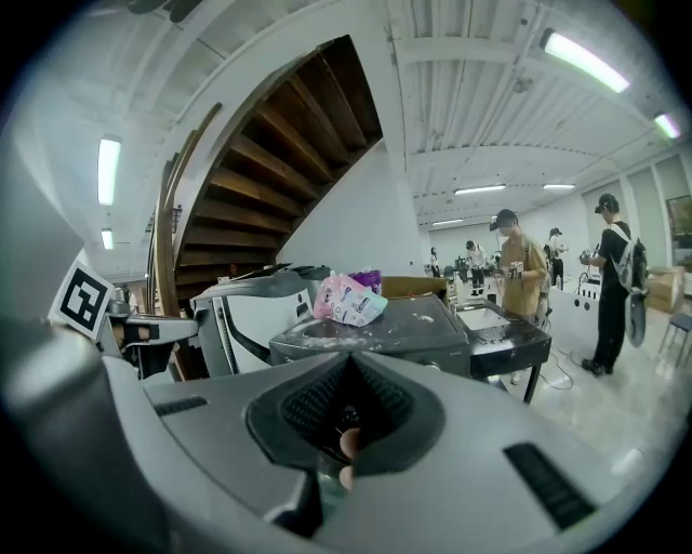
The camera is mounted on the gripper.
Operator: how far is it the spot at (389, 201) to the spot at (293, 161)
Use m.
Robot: about 1.07 m
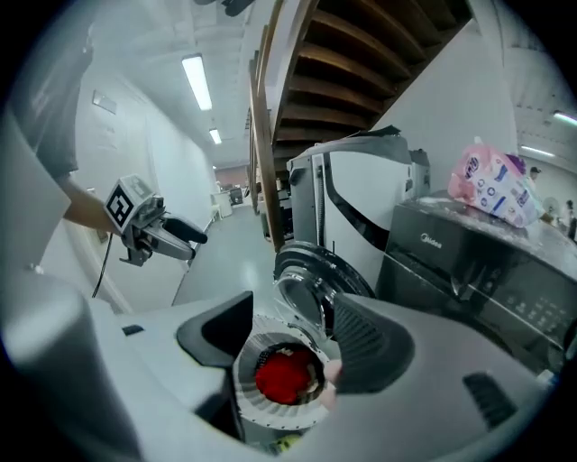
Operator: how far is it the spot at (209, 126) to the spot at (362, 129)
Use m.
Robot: about 3.69 m
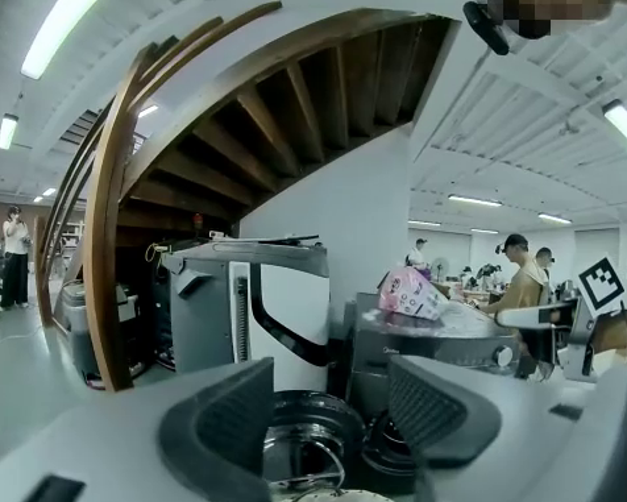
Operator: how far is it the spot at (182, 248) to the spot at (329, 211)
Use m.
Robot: about 1.32 m
